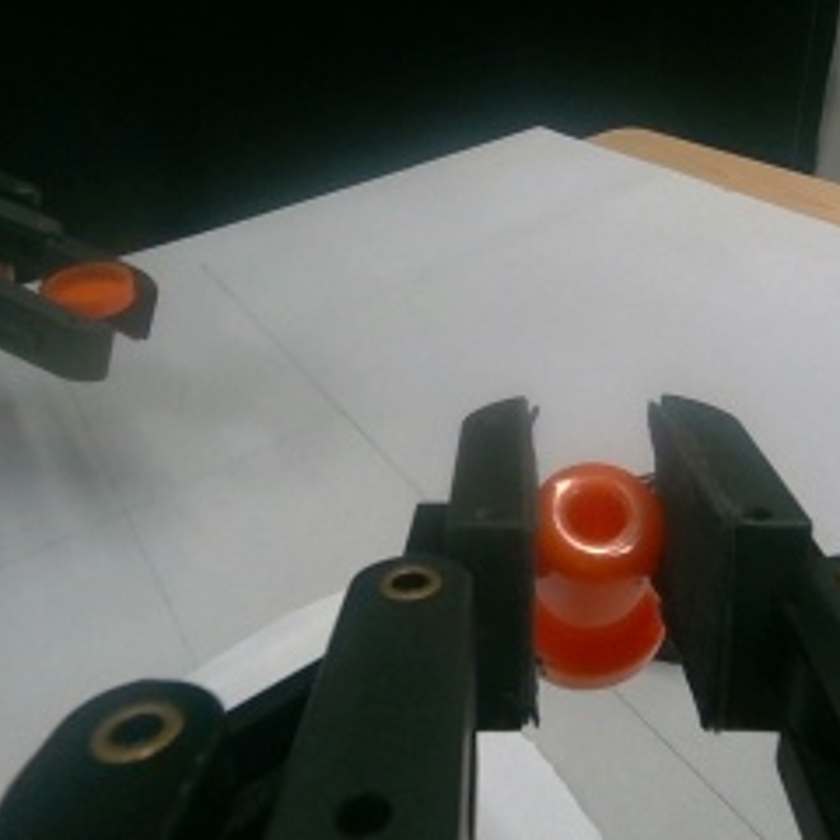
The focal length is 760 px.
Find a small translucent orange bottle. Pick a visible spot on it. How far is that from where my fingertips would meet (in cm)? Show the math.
Where the fingertips would meet: at (587, 463), depth ~ 11.2 cm
Small translucent orange bottle: at (596, 610), depth ~ 9.6 cm
Forward = object depth - fingertip depth = 9.6 - 11.2 = -1.6 cm
Right of the fingertips ~ 0.0 cm
Down from the fingertips ~ 1.8 cm
Distance = sqrt(forward**2 + right**2 + down**2) = sqrt((-1.6)**2 + 0.0**2 + 1.8**2) = 2.4 cm
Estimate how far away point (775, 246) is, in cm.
41.7
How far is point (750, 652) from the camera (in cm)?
7.7
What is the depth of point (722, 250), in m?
0.419
